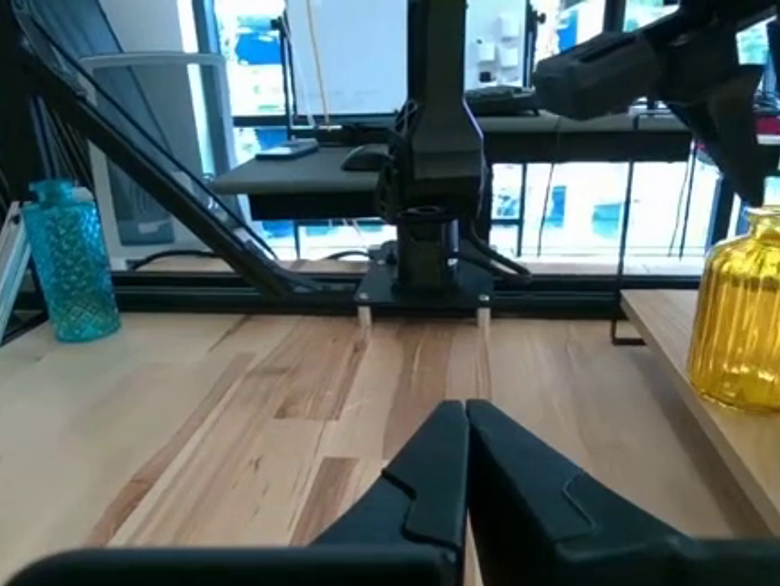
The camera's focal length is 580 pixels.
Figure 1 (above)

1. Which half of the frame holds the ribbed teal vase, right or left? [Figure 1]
left
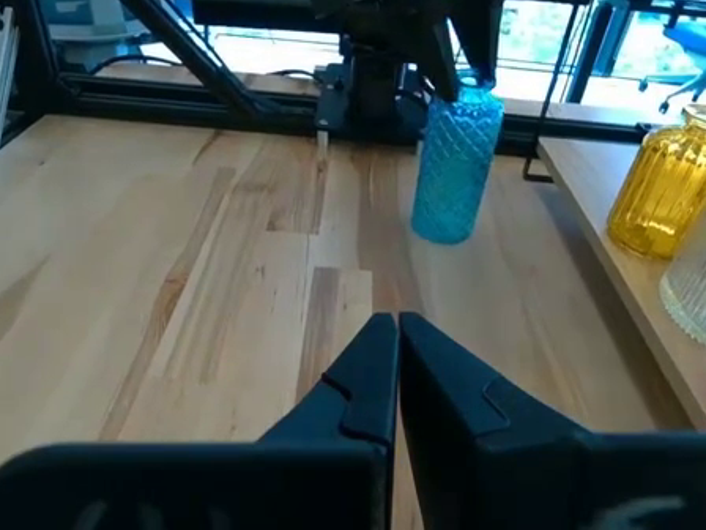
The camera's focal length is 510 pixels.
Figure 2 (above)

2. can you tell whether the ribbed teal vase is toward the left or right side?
right
